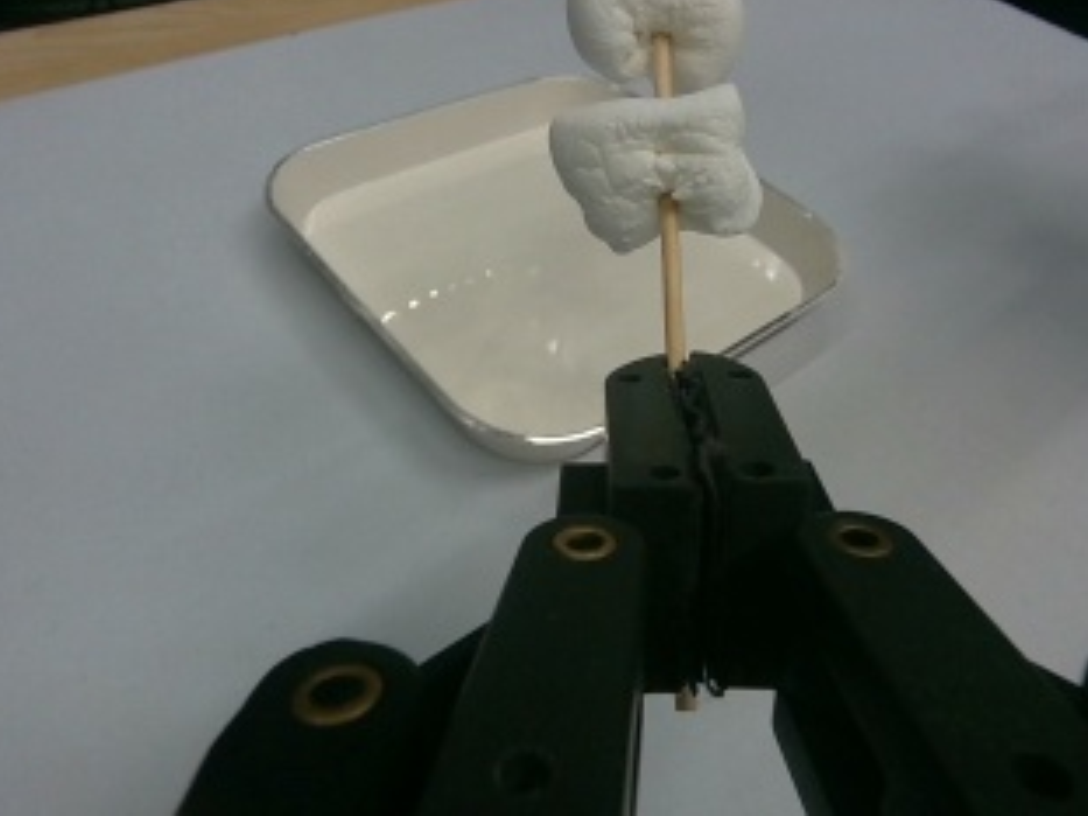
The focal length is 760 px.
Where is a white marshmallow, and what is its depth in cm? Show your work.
Position in the image: (638, 19)
Opposite edges: (571, 33), (739, 33)
Span in pixels = 739 - 571 = 168 px
Physical span ~ 2.4 cm
Distance = focal length * physical span / span in pixels = 760 * 2.4 / 168 = 10.9 cm
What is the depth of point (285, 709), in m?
0.06
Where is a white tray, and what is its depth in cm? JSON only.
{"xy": [428, 208], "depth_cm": 27.1}
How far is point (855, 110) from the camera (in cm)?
36.6
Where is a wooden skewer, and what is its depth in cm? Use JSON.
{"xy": [662, 211], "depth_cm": 9.7}
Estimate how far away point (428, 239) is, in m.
0.26
